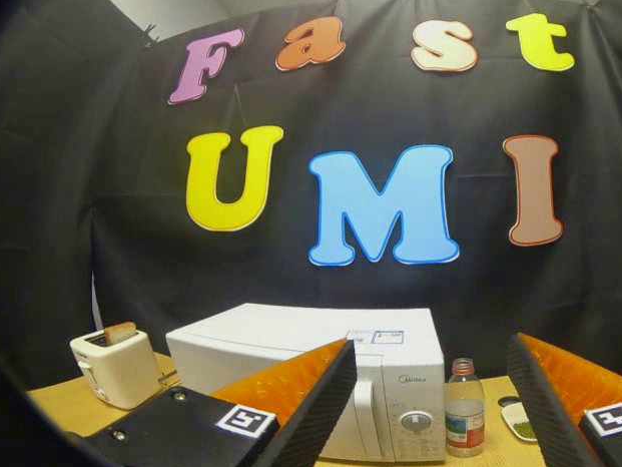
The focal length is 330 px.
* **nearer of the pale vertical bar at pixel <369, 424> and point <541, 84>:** the pale vertical bar at pixel <369, 424>
